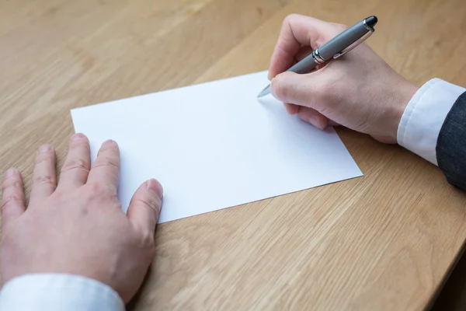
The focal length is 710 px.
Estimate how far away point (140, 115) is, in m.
0.653
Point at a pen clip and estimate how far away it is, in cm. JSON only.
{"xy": [356, 42], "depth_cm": 63.0}
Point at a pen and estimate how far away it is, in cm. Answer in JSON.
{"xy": [333, 47], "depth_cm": 61.8}
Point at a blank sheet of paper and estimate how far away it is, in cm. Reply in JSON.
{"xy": [213, 146], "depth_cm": 63.0}
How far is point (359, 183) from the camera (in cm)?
60.7
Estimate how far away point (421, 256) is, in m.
0.561
